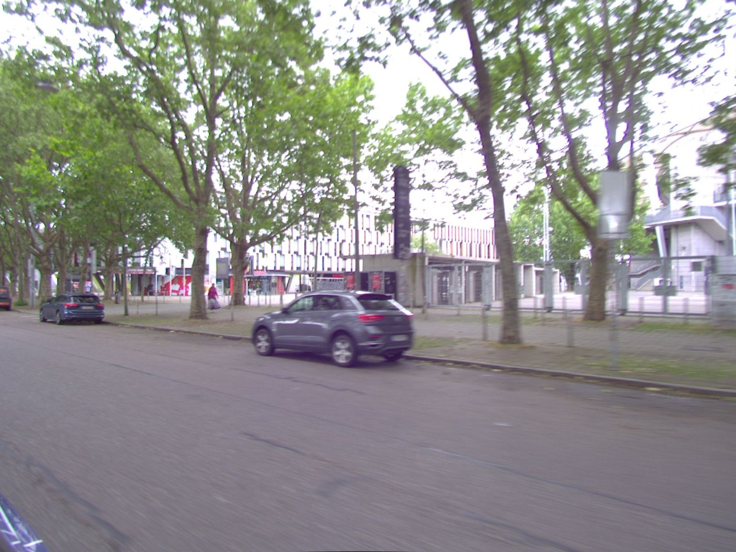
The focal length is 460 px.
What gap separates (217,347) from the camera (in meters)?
12.8

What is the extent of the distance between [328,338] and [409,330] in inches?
66.7

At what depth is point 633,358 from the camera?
9.28 m

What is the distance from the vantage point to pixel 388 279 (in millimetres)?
28229

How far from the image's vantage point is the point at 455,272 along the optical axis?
101 ft

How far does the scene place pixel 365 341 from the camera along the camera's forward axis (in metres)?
8.81

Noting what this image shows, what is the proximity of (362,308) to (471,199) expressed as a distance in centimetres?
1264

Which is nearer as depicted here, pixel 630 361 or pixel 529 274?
pixel 630 361

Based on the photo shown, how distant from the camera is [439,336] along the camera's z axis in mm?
13409

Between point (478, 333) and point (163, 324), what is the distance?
13.3 meters

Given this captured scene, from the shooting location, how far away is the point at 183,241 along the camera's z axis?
40874mm

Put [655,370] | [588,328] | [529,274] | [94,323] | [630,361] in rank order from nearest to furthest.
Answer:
[655,370] < [630,361] < [588,328] < [94,323] < [529,274]

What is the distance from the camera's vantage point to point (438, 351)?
10.6 meters

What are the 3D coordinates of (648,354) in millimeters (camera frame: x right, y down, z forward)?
(5971, 1619, 9878)

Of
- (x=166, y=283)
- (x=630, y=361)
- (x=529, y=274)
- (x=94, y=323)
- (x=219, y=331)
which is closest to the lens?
(x=630, y=361)

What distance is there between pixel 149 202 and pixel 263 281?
171ft

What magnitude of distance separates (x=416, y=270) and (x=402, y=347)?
18982 mm

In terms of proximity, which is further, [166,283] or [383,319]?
[166,283]

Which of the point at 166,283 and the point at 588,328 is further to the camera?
the point at 166,283

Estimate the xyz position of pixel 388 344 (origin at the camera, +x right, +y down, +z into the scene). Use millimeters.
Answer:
(408, 1312, 9051)

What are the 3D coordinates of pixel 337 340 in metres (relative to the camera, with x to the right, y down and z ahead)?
(-0.62, 1.26, 9.25)

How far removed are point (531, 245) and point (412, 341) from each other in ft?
210

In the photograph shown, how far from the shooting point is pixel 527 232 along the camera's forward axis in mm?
68782
